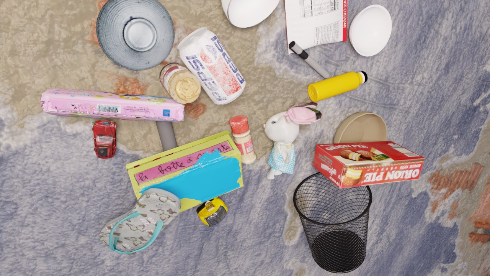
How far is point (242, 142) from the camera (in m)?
0.76
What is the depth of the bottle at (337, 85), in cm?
82.3
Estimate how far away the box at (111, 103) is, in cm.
61.9
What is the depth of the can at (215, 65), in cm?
67.5
